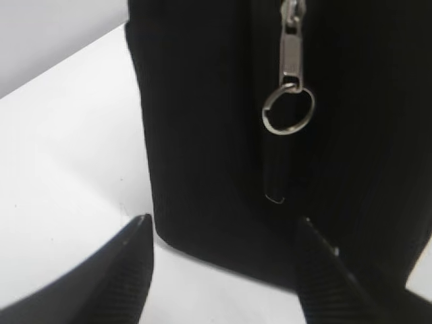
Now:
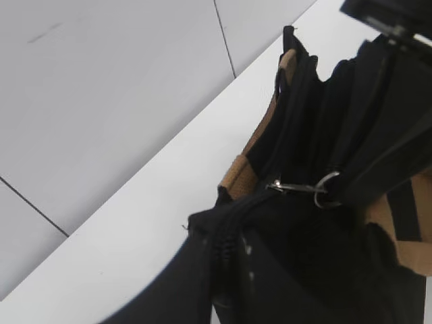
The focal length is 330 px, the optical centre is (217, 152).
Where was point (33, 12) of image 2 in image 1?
out of view
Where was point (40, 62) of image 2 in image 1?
out of view
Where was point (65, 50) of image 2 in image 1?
out of view
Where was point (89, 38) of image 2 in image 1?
out of view
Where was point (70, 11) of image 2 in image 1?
out of view
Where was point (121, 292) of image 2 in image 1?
out of view
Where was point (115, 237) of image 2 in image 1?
out of view
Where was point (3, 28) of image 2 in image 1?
out of view
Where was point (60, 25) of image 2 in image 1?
out of view
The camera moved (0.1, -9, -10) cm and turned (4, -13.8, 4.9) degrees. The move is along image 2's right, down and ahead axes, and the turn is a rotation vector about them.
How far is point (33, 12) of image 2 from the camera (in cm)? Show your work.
Same point in image 1: out of view, so can't triangulate
Depth by eye: about 32.7 cm
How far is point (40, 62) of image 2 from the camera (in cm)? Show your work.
Same point in image 1: out of view, so can't triangulate
Depth by eye: about 35.3 cm
